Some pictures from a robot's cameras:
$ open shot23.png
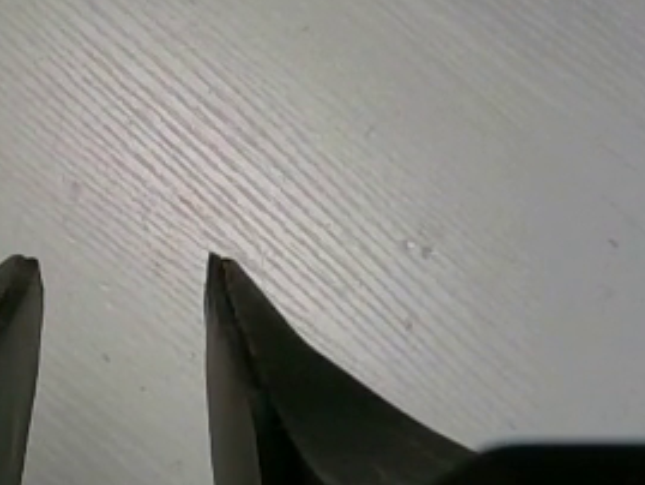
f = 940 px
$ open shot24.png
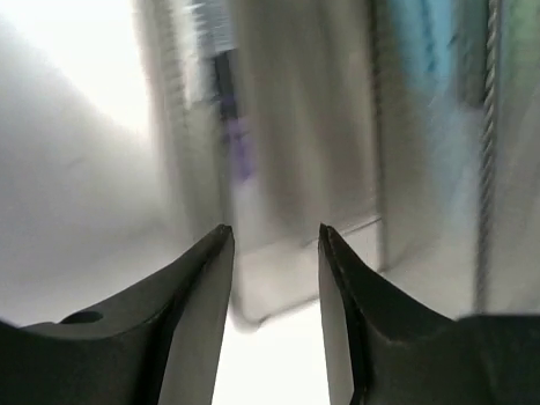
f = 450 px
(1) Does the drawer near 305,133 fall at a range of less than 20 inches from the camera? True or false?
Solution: True
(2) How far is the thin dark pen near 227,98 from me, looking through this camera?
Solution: 7.8 inches
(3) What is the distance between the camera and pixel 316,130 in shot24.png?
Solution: 8.8 inches
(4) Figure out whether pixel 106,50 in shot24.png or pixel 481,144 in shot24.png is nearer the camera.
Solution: Pixel 481,144 in shot24.png
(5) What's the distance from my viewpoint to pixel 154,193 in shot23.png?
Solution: 11.2 inches
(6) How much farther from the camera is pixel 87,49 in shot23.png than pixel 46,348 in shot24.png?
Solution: 9.5 inches
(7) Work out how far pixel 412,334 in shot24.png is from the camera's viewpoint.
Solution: 1.6 inches
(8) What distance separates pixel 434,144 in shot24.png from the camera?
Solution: 5.7 inches
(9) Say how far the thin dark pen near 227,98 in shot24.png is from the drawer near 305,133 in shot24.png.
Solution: 1.7 inches
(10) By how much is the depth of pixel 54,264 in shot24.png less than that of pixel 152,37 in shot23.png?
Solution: 4.0 inches
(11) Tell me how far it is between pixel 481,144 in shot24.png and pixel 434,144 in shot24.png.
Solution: 0.8 inches
